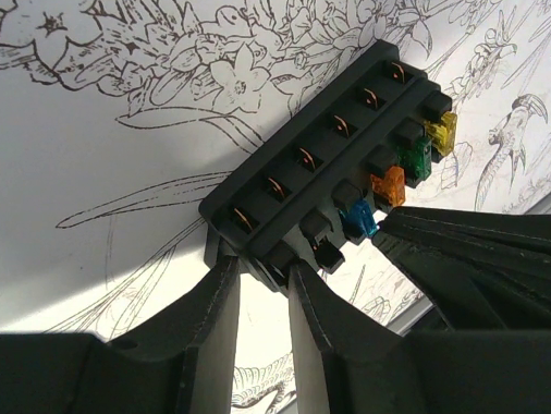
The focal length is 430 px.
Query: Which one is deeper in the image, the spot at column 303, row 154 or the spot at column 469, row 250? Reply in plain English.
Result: Of the spot at column 469, row 250 and the spot at column 303, row 154, the more distant from the viewpoint is the spot at column 303, row 154.
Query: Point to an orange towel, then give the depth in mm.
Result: I don't see the orange towel anywhere in the frame.
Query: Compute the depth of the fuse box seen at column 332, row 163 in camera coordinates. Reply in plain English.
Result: Along the camera's viewing axis, the fuse box seen at column 332, row 163 is 144 millimetres out.
